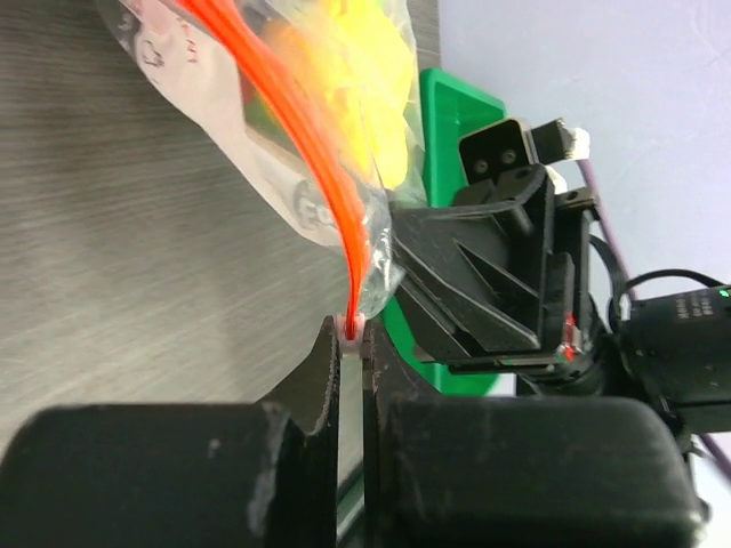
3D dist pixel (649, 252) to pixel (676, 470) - 59.2 centimetres.
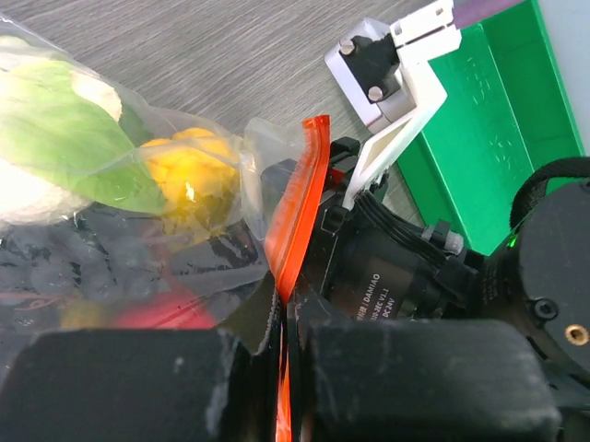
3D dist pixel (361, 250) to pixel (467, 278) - 4.5 centimetres.
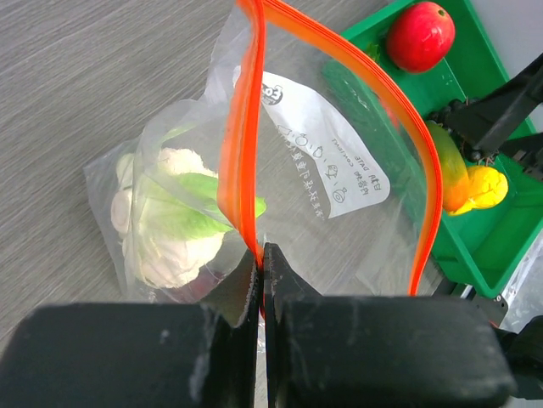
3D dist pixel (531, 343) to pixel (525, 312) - 20.1 centimetres.
